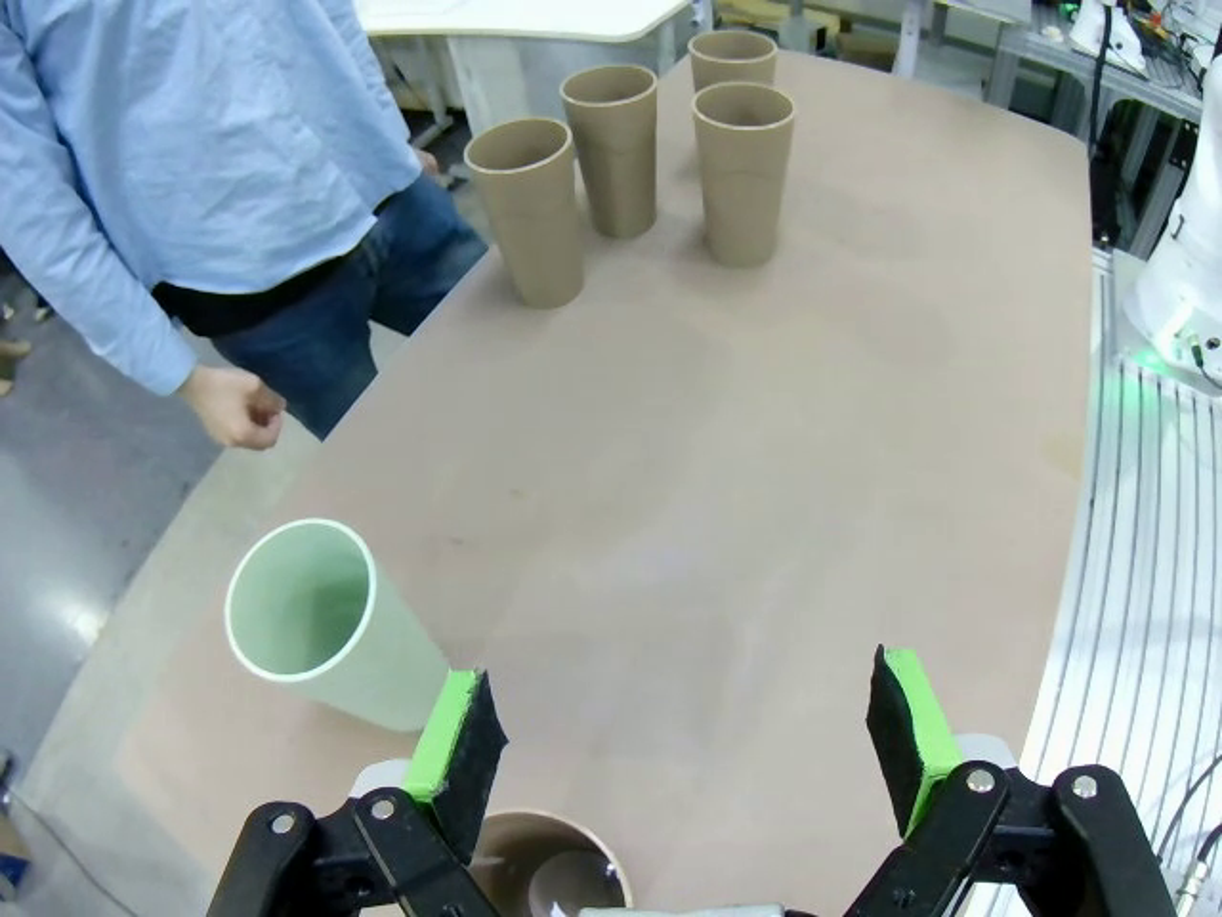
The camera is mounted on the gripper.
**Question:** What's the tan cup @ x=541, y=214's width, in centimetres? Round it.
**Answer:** 7 cm

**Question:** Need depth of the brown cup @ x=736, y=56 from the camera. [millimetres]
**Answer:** 629 mm

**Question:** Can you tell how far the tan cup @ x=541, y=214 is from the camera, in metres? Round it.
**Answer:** 0.54 m

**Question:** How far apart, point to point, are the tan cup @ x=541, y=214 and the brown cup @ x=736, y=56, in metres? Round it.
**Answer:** 0.31 m

